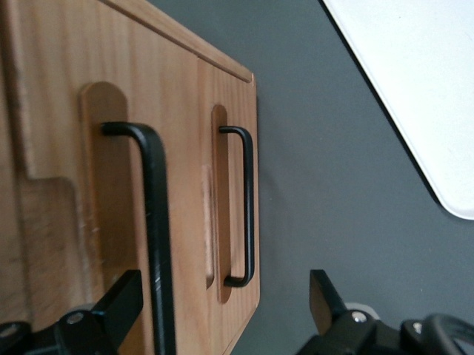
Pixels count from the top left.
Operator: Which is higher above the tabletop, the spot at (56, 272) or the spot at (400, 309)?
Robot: the spot at (56, 272)
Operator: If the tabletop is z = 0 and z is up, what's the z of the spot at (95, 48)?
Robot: 287 millimeters
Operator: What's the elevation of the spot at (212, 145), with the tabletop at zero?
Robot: 152 millimeters
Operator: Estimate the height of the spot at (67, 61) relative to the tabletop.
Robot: 304 millimeters
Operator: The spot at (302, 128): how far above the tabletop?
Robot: 0 millimeters
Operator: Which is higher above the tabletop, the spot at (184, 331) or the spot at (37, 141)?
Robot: the spot at (37, 141)
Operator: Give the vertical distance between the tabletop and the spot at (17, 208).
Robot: 334 millimeters
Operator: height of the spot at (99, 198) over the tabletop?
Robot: 295 millimeters
